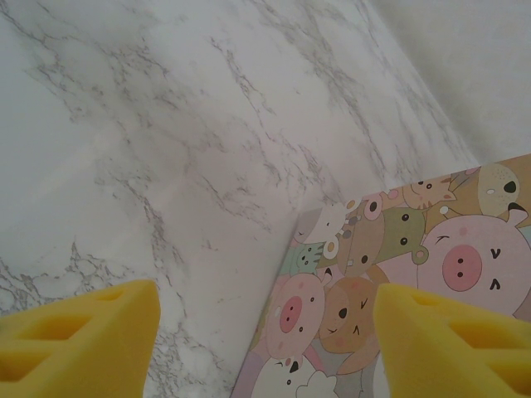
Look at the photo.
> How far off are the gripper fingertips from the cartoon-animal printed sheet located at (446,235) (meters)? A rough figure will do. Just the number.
0.14
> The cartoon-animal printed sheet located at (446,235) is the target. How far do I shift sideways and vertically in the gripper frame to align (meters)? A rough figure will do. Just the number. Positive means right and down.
0.10, 0.04
